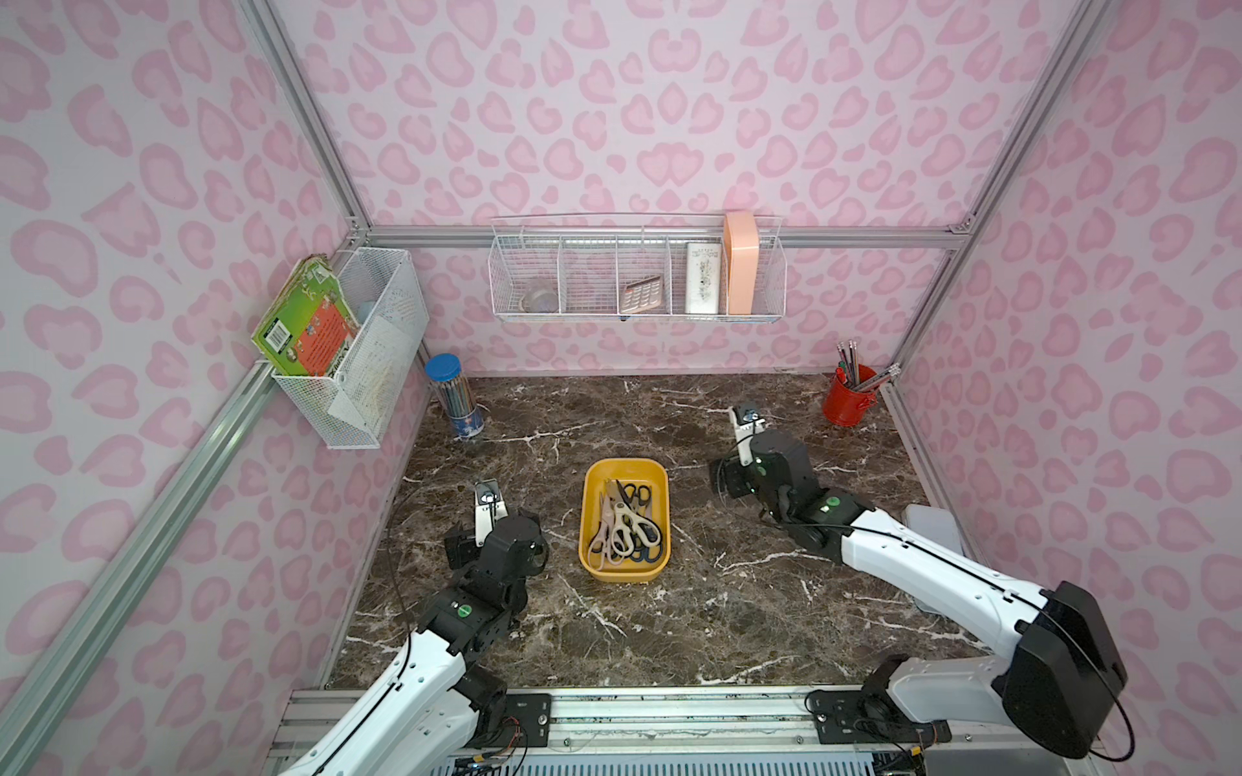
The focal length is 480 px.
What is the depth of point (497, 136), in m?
0.85
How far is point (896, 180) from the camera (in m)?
0.91
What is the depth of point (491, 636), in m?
0.57
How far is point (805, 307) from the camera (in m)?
1.13
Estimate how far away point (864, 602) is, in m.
0.87
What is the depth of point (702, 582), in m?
0.89
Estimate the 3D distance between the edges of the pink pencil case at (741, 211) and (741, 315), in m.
0.19
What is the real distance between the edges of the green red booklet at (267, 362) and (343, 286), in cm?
18.3
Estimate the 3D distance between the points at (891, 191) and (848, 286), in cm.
21.6
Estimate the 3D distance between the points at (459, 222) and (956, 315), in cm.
106.0
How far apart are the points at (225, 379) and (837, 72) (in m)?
1.03
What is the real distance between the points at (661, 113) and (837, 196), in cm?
37.2
